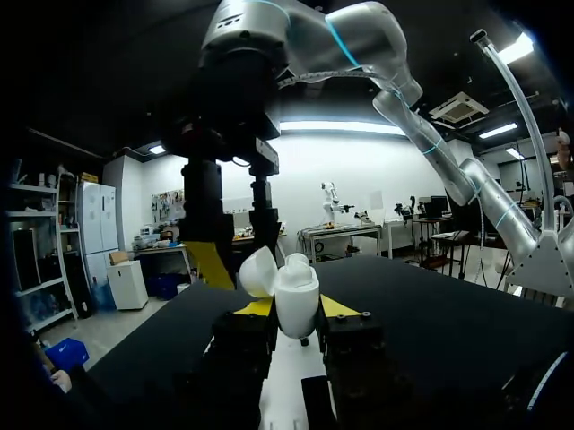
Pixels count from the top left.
Question: Camera-to-spot at 343,249 range, in feet?
Answer: 10.5 ft

Question: At what distance from the camera does the case located at 297,303 appear, in feet?
Answer: 0.3 ft

Question: If you measured from the camera, would the spot at 301,343 or the spot at 345,196 be closer?
Answer: the spot at 301,343

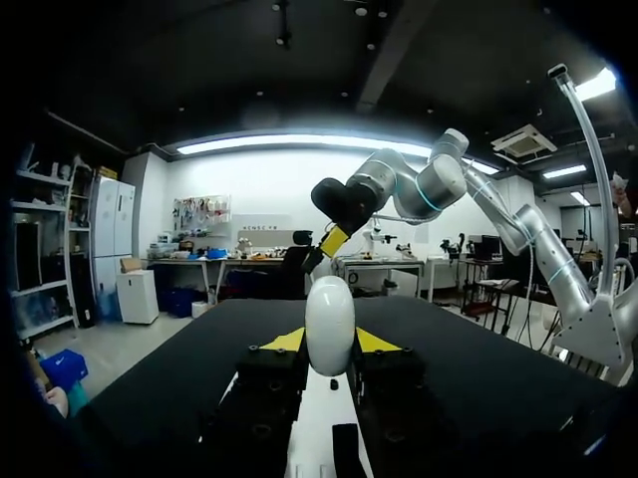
Question: Camera-to-case located at 329,321 range, in feet?
Answer: 0.3 ft

Question: At what distance from the camera does the spot at 262,128 appear, in feet?
Answer: 8.7 ft

Question: If you measured from the camera, would the spot at 242,163 or the spot at 369,191 be closer?
Answer: the spot at 369,191

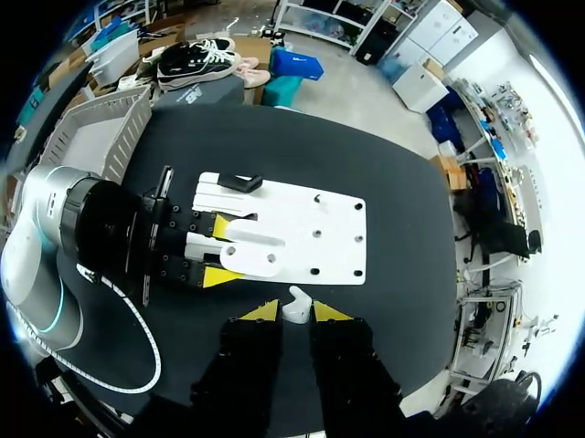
Question: Camera-to-spot at 200,326 range, in feet?
Answer: 0.8 ft

Question: At what distance from the camera does the spot at 433,277 appear, in feet?
Answer: 1.3 ft

Question: If you measured from the camera, would the spot at 419,345 or the spot at 180,212 be closer?
Answer: the spot at 180,212

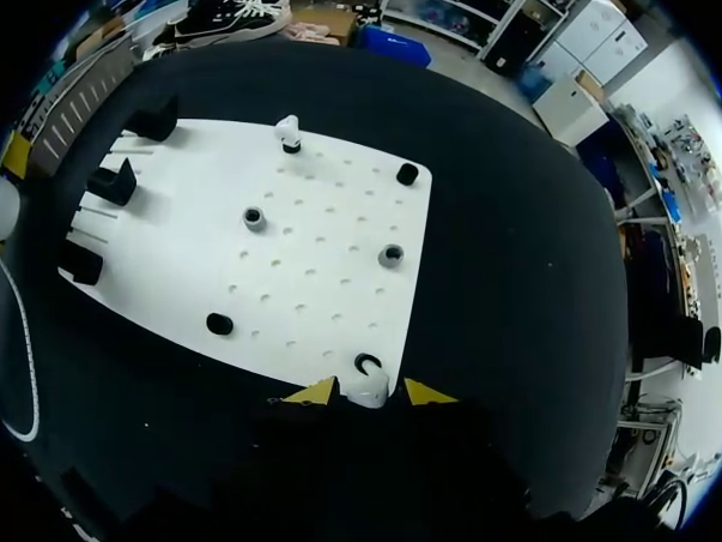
Question: Camera-to-spot at 370,96 range, in feet?
Answer: 0.6 ft

Question: At what distance from the camera does the spot at 362,82 appear, in feet?
Answer: 0.7 ft

